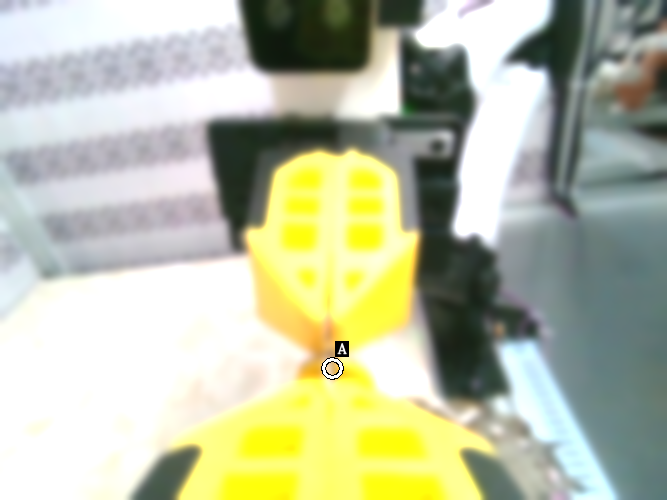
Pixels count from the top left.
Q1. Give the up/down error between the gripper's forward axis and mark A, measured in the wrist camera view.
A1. Up by 0.007 m.

